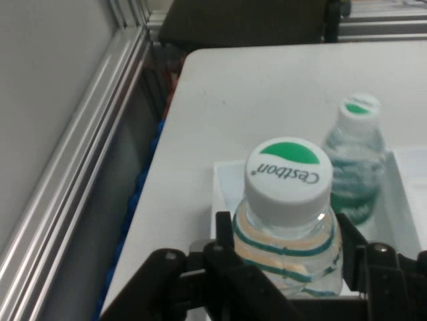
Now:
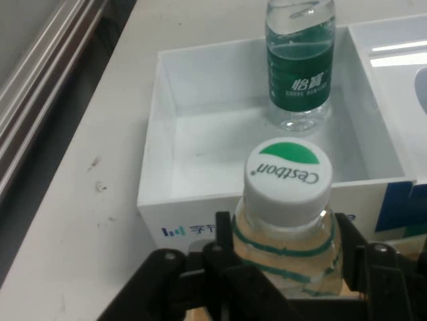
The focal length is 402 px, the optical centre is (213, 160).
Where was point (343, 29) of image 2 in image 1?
[389, 153]
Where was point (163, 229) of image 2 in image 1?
out of view
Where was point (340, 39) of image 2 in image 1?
[385, 160]
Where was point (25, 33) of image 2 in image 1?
[75, 95]
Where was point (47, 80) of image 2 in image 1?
[97, 146]
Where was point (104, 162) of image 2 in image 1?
hidden
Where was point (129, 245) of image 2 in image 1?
out of view
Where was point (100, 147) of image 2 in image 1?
[157, 241]
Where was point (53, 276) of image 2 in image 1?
out of view
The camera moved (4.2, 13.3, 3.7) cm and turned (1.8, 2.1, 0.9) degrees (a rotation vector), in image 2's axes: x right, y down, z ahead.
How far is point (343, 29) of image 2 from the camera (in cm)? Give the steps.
Match in image 1: (389, 153)
Lens distortion: small
Without the rotation = (389, 153) rotated by (-1.8, -2.1, -0.9) degrees = (372, 163)
Parallax in y = 163 - 29 = 134 px
Pixels from centre = 163 - 160 = 3 px
Depth = (focal length * move down - pixels from centre * move ahead) / parallax = (402 * 13.3 - 3 * 3.7) / 134 = (5346.6 - 11.1) / 134 = 5335.5 / 134 = 39.8 cm
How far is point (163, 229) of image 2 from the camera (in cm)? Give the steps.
Match in image 1: out of view, so can't triangulate
Estimated depth: about 31.3 cm
